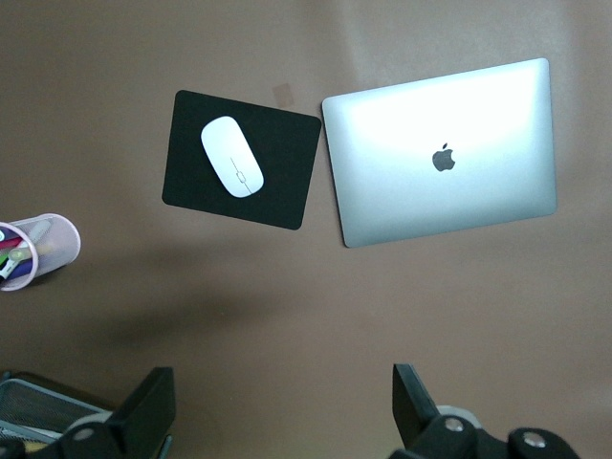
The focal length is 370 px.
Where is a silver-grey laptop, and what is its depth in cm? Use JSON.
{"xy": [445, 154], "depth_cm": 50.5}
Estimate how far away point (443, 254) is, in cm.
54.0
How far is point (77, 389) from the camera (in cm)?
60.3
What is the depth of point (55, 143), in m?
0.53
